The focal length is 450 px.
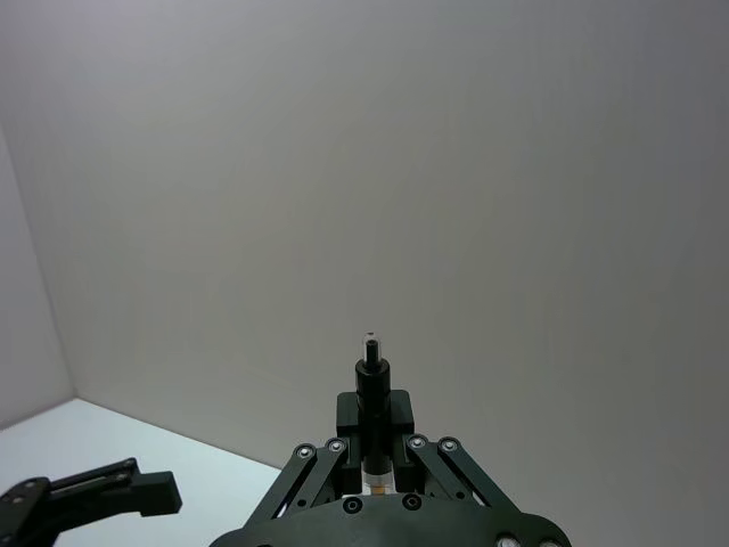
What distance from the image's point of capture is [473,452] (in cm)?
41.3

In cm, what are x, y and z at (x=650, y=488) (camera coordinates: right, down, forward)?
(21.8, 16.2, 33.5)

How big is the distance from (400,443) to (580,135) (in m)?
0.255

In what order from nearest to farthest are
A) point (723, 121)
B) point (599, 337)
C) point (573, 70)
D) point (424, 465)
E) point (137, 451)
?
point (424, 465)
point (723, 121)
point (573, 70)
point (599, 337)
point (137, 451)

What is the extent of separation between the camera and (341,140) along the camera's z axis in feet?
1.323

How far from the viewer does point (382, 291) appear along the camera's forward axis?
1.382 ft

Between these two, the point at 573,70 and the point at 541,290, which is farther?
the point at 541,290

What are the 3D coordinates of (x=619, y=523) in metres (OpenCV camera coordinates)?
(0.206, 0.200, 0.355)

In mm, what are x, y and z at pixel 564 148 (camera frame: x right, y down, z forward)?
(139, -86, 307)

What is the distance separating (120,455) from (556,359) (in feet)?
1.962

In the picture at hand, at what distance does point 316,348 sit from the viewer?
1.600 feet

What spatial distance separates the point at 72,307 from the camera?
793mm

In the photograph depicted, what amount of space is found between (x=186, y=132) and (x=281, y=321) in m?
0.242

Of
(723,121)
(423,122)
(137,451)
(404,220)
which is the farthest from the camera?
(137,451)

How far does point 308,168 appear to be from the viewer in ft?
1.413

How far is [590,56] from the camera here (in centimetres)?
28.5

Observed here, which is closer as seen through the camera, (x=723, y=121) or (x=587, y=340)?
(x=723, y=121)

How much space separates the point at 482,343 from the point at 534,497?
0.146 meters

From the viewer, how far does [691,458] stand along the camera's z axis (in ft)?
1.031

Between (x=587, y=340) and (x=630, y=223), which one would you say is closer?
(x=630, y=223)

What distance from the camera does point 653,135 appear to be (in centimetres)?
27.8

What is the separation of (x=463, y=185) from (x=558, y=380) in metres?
0.171

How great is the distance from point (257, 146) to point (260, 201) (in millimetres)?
56
